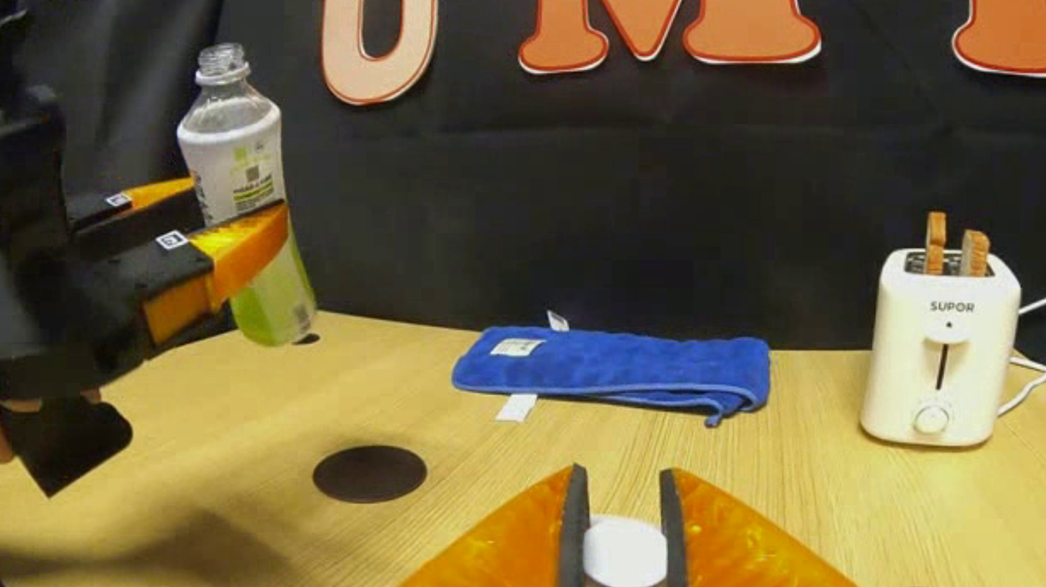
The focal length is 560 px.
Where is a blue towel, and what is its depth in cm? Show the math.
Location: (637, 370)
Edges: (455, 368), (767, 383)
Size in pixels = √((767 − 455)² + (383 − 368)²) = 312 px
Physical size ≈ 34.1 cm
Distance = focal length × physical size / size in pixels = 560 × 34.1 / 312 = 61.2 cm
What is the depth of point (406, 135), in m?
0.72
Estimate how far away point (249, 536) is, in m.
0.29
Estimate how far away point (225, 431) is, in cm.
44.4
